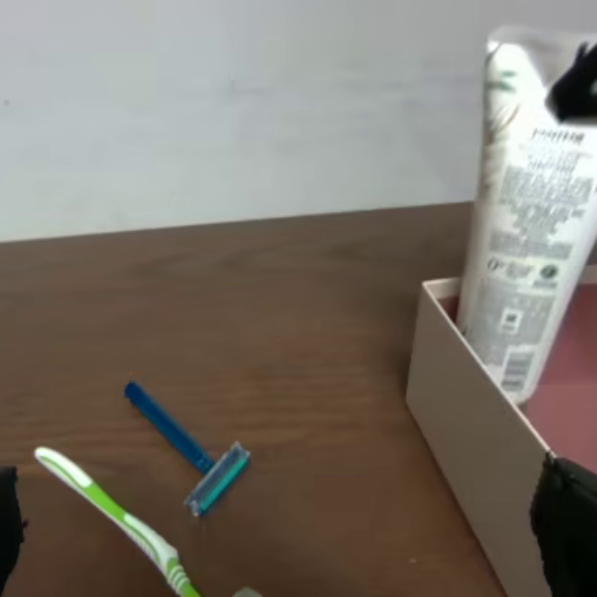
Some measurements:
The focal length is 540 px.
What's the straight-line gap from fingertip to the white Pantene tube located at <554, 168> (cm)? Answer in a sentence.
From the end effector fingertips to the white Pantene tube located at <554, 168> it is 20.7 cm.
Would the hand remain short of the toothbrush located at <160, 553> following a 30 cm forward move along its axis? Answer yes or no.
No
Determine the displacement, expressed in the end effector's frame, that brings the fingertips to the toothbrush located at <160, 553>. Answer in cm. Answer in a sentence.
Using the gripper's own axes, the move from the fingertips to the toothbrush located at <160, 553> is 5.1 cm to the left, 15.1 cm down and 10.7 cm forward.
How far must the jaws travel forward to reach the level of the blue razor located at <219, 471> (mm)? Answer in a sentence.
For the fingertips to be even with the blue razor located at <219, 471>, the arm must advance 158 mm.
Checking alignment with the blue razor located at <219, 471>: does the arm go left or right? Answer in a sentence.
In the photo, the blue razor located at <219, 471> is found to the left of the gripper.
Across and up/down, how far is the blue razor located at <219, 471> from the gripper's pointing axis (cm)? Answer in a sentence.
The in-plane displacement from the gripper axis to the blue razor located at <219, 471> amounts to 2.7 cm to the left and 14.8 cm down.
